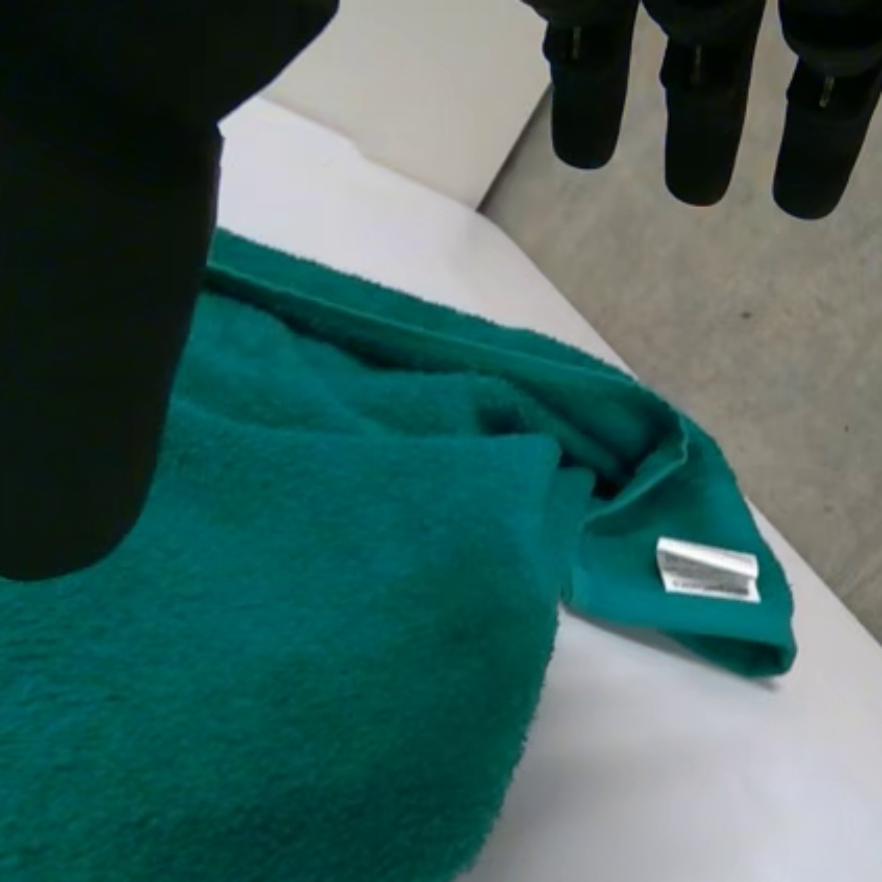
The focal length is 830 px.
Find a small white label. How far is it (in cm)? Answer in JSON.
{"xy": [707, 570], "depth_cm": 36.2}
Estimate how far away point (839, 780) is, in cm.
35.9
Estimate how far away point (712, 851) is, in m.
0.270
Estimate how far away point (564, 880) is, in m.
0.225
